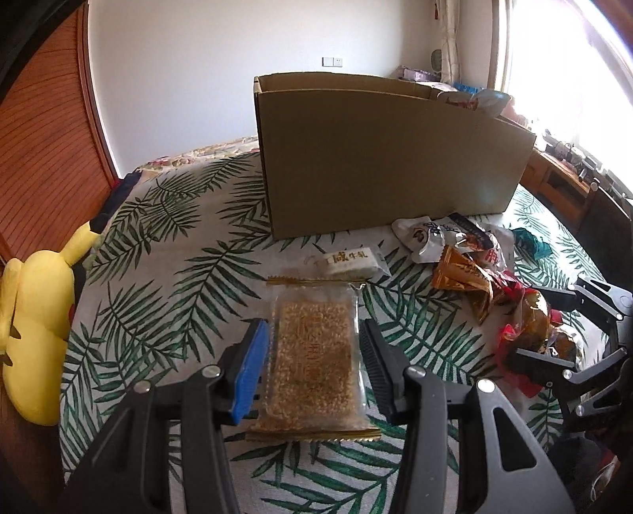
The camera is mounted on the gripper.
- Distance from the spot at pixel (173,395) to the spot at pixel (322,426) (inches)? Format: JSON
- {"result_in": 3}
- I want to know how far the spot at pixel (450,93) is from the camera. I need it in inches. Format: JSON
- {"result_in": 5}
- Which is the closer of the two, the spot at pixel (486,111) or the spot at pixel (383,65)? Format: JSON
- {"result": "spot at pixel (486,111)"}
- Can you estimate how far the spot at pixel (126,254) is from the spot at pixel (450,93) (inches)? Format: JSON
- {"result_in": 13}
- Distance of the spot at pixel (383,65) relative to the spot at pixel (320,239) (inches)? Format: JSON
- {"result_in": 88}
- How much further from the lens than the spot at pixel (322,426) is the spot at pixel (126,254) (inches)? Format: JSON
- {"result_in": 4}
- Along the viewing direction, how far away is the spot at pixel (320,239) (inches)? Format: JSON
- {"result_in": 8}
